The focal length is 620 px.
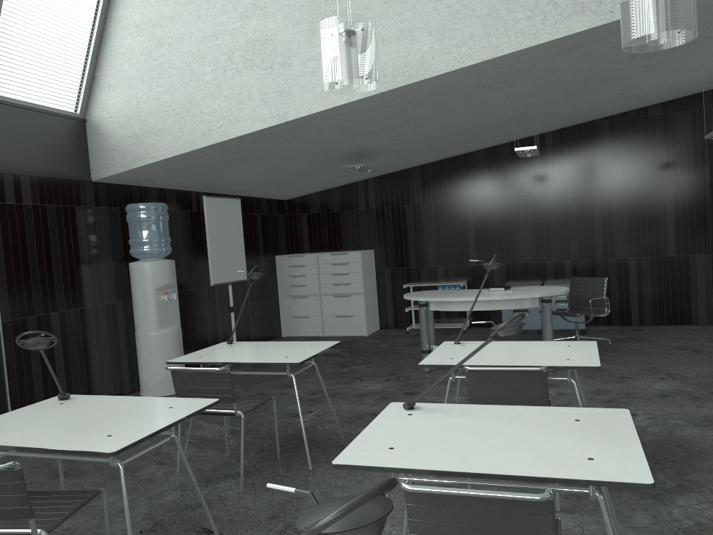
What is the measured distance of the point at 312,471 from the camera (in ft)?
11.9

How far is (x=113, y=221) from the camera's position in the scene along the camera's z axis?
18.8ft

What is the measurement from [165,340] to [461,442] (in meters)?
4.21

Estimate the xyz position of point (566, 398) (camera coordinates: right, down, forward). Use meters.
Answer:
(1.63, 1.02, 4.80)

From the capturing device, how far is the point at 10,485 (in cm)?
200

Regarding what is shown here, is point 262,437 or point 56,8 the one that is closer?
point 262,437

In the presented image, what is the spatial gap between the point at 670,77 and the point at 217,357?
5344mm

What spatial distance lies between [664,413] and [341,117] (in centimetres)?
329

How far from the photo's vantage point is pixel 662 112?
25.0 feet

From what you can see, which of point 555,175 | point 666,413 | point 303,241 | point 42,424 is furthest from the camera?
point 303,241

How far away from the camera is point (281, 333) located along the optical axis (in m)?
8.92

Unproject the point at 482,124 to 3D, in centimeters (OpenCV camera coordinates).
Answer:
(136, -154, 665)

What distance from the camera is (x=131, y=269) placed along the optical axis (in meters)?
5.65

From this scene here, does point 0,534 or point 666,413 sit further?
point 666,413

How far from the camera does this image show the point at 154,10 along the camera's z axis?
523 cm

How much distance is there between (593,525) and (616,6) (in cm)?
325

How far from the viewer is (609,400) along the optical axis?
15.3ft

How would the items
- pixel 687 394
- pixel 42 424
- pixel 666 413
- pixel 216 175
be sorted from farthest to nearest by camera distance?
pixel 216 175, pixel 687 394, pixel 666 413, pixel 42 424

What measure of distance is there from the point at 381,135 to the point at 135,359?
323cm

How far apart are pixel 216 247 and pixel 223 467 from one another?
332 centimetres

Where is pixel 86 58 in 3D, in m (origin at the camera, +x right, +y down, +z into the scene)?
(-2.34, -1.81, 5.36)

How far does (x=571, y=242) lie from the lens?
804 cm

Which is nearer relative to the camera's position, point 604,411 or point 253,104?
point 604,411
